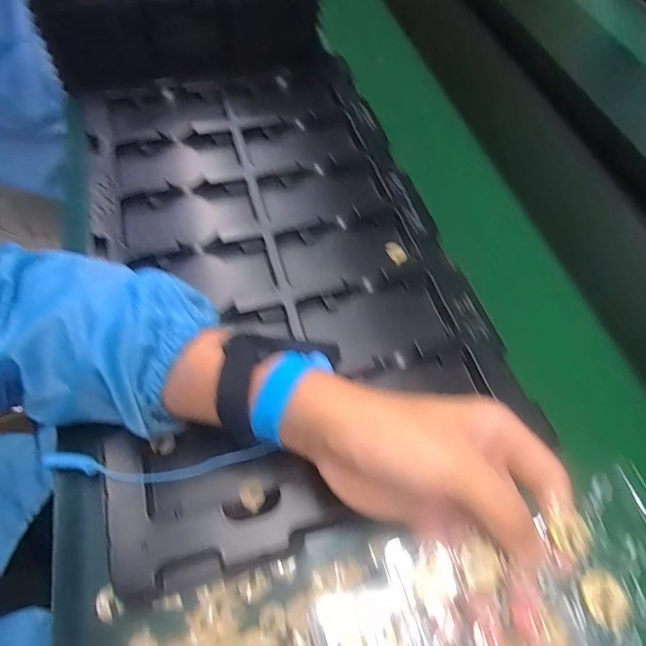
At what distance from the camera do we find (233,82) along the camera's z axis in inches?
22.06

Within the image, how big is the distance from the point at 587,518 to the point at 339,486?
0.133 m

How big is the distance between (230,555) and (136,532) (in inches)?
2.56

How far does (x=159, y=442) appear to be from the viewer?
341 millimetres

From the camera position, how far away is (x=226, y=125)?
20.78 inches

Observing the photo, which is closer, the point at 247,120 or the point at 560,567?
the point at 560,567

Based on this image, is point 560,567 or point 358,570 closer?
point 560,567

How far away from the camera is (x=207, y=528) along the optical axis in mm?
307

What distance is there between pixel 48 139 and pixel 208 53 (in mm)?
542

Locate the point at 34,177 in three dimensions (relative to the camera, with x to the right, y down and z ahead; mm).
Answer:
(-655, -329, 1027)

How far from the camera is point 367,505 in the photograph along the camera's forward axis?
0.267 metres

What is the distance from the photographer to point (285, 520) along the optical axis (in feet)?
1.018

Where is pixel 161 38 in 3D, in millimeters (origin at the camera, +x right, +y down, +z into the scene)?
(-208, -366, 584)

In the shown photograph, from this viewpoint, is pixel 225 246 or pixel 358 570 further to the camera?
pixel 225 246

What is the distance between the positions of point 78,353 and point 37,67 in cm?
83.8

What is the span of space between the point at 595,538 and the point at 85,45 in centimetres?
76.6

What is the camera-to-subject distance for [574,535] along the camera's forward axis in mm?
235

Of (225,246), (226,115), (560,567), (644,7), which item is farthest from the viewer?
(644,7)

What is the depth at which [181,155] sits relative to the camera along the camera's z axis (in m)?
0.520

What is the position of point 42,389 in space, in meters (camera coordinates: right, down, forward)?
(-0.188, 0.044, 0.303)

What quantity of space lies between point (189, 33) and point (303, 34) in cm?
14.7

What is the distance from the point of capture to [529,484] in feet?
0.820

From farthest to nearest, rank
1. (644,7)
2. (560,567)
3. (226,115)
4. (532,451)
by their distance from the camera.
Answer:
(644,7) > (226,115) > (532,451) > (560,567)
